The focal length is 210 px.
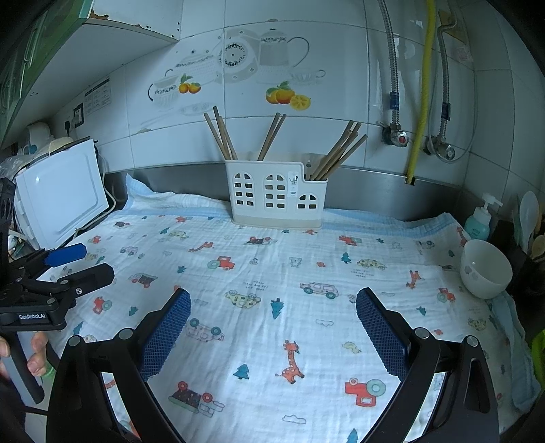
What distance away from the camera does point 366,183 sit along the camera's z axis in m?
0.439

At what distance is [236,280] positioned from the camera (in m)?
0.305

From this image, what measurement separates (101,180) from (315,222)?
651mm

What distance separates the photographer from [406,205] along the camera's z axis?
443mm

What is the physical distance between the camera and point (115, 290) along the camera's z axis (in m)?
0.269

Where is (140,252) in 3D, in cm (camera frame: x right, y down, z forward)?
(-26.2, 4.1, 35.9)

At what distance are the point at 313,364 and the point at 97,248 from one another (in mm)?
495

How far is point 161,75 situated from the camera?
38.0cm

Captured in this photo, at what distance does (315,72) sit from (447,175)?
0.418m

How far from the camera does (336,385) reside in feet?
0.547

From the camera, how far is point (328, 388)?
165 millimetres

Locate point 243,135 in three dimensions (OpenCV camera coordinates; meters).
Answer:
(-0.068, -0.226, 0.454)

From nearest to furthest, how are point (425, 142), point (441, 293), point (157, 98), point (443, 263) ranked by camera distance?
point (441, 293) < point (443, 263) < point (425, 142) < point (157, 98)

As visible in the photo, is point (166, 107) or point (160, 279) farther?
point (166, 107)

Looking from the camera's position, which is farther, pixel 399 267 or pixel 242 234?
pixel 242 234

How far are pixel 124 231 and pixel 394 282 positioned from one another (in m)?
0.583

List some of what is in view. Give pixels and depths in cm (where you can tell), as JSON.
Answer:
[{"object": "white board", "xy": [61, 201]}, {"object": "soap bottle", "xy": [479, 220]}, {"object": "yellow hose", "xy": [425, 88], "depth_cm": 27.3}, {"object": "white bowl", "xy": [485, 267]}]

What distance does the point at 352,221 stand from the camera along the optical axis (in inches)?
17.83
